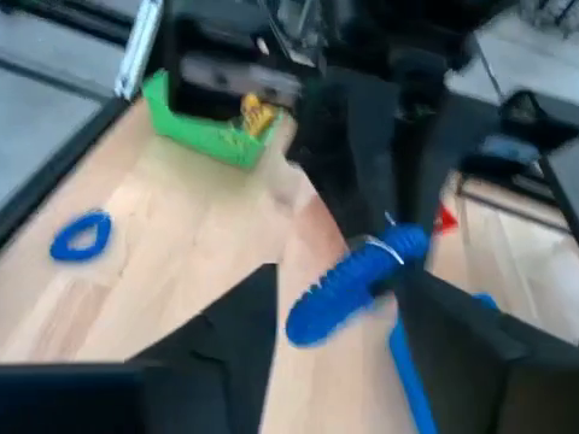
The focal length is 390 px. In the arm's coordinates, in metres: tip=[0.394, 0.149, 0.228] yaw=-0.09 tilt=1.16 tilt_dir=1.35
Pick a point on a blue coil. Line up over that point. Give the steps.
Blue coil: pixel (338, 295)
Going straight down, the gripper lands at: (339, 287)
Error right in the picture ~ 0.000 m
Error up in the picture ~ -0.002 m
Picture right, in the arm's axes = (cos(yaw), sin(yaw)) = (cos(-0.09), sin(-0.09)) = (0.996, -0.090)
Picture up, in the arm's axes = (-sin(yaw), cos(yaw)) = (0.090, 0.996)
Move = error right * picture right + error up * picture up = 0.000 * (0.996, -0.090) + (-0.002) * (0.090, 0.996) = (0.000, -0.002) m
Target = tip + move = (0.394, 0.149) + (0.000, -0.002) = (0.394, 0.147) m
Distance to move = sqrt(0.000**2 + (-0.002)**2) = 0.002 m
Lined up before moving (within 0.02 m)? 0.002 < 0.02, so yes
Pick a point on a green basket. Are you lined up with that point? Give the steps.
Green basket: pixel (209, 136)
Going straight down, the gripper lands at: (339, 287)
Error right in the picture ~ -0.070 m
Error up in the picture ~ 0.328 m
Picture right, in the arm's axes = (cos(yaw), sin(yaw)) = (cos(-0.09), sin(-0.09)) = (0.996, -0.090)
Picture up, in the arm's axes = (-sin(yaw), cos(yaw)) = (0.090, 0.996)
Move = error right * picture right + error up * picture up = -0.070 * (0.996, -0.090) + 0.328 * (0.090, 0.996) = (-0.040, 0.333) m
Target = tip + move = (0.394, 0.149) + (-0.040, 0.333) = (0.354, 0.482) m
Distance to move = sqrt((-0.040)**2 + 0.333**2) = 0.335 m
Lined up (within 0.02 m)? 0.335 >= 0.02, so no
